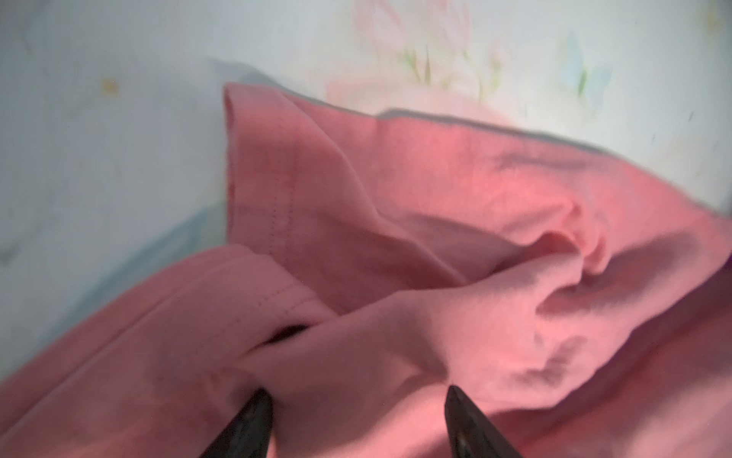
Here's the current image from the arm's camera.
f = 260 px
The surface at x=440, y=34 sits 12.5 centimetres from the camera.
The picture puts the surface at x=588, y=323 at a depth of 13.8 centimetres.
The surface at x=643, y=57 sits 17.3 centimetres from the camera.
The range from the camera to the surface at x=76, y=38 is 8.4 centimetres.
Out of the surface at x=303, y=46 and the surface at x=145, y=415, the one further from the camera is the surface at x=303, y=46.
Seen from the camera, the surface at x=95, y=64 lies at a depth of 8.5 centimetres.
